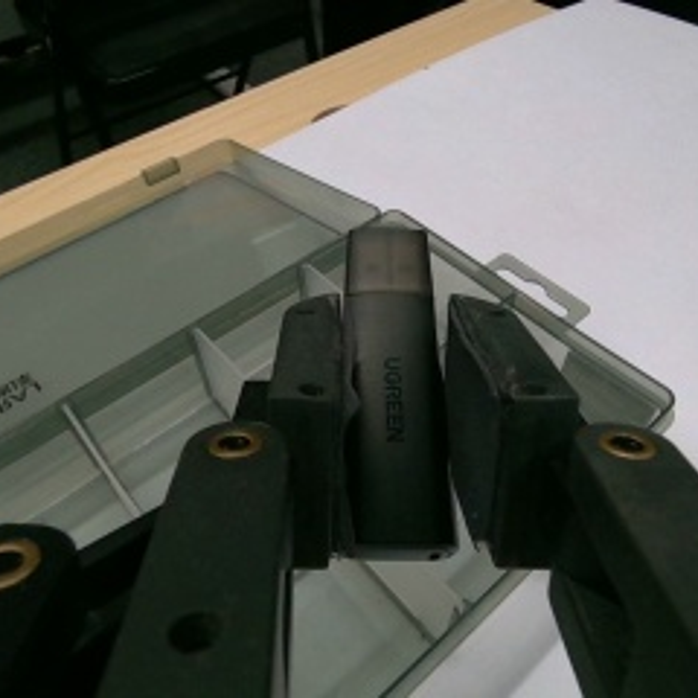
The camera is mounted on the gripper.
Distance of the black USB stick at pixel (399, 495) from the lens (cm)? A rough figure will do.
9 centimetres
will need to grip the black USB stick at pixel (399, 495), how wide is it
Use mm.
12 millimetres
